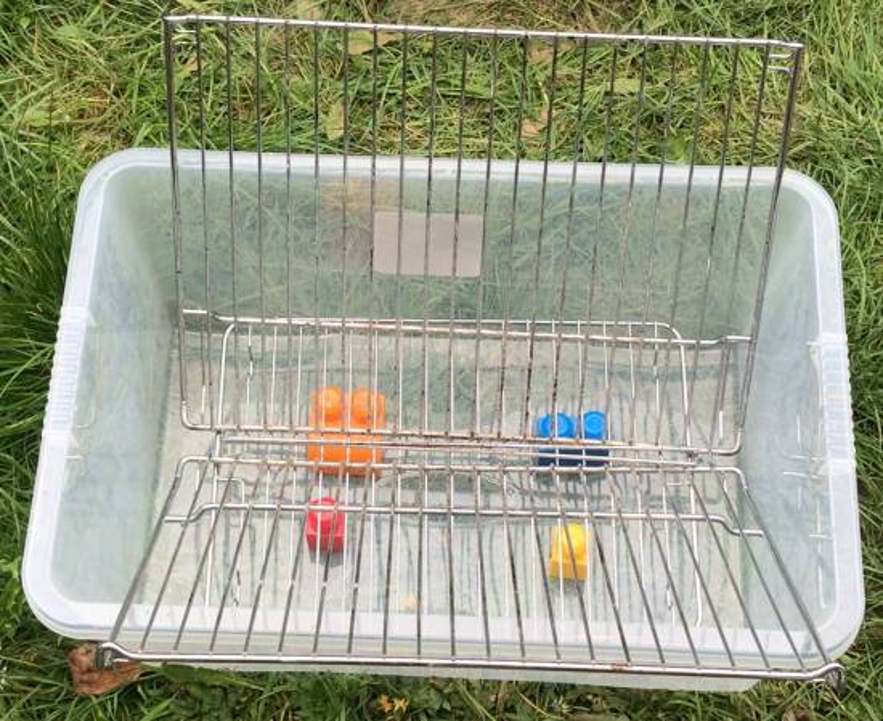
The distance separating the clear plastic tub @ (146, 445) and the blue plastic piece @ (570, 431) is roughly 1.2 feet.
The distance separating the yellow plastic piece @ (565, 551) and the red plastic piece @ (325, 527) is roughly 0.7 feet.
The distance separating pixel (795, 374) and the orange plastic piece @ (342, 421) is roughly 1.2 feet.
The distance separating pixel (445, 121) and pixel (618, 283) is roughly 0.9 feet.
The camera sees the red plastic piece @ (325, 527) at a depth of 5.7 feet.
